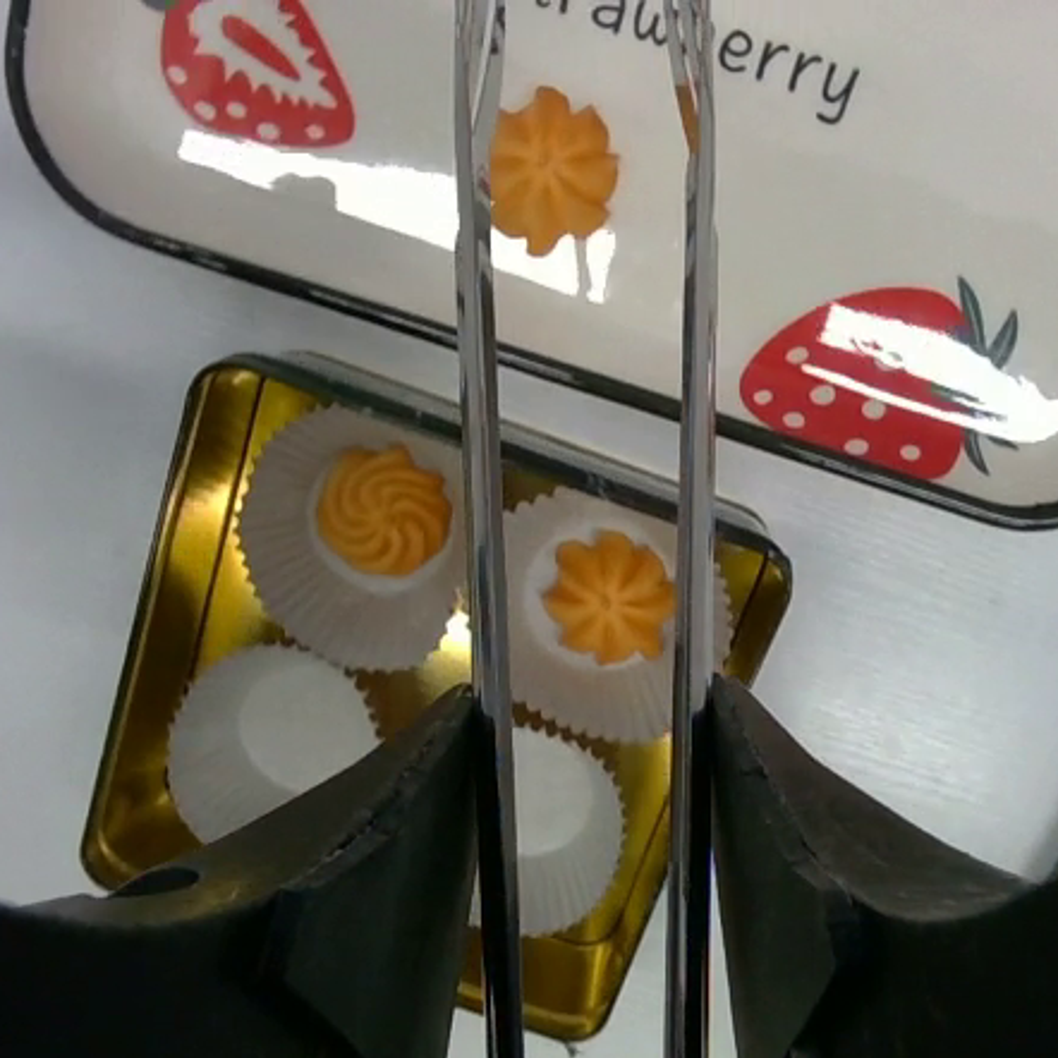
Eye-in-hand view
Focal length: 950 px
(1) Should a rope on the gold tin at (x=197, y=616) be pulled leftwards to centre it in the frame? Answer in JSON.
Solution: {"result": "no"}
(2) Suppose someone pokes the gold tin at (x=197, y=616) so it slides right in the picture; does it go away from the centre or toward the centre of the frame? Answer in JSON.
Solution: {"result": "toward the centre"}
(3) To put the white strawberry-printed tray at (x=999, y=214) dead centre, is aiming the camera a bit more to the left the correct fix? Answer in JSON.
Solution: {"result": "no"}
